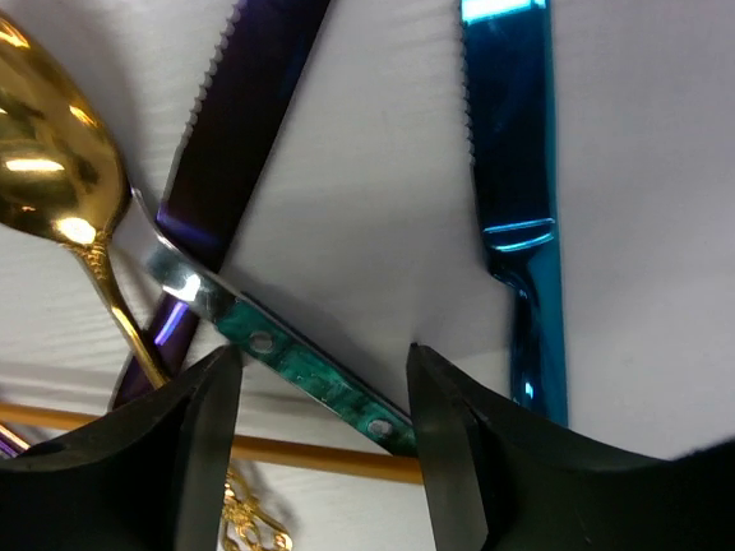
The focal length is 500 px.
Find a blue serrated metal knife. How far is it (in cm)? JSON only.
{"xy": [507, 18], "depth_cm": 10.5}
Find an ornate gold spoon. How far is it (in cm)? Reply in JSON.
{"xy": [15, 148], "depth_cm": 10.4}
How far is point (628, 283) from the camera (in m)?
0.14
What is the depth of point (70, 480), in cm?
5.3
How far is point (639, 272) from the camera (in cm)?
13.3
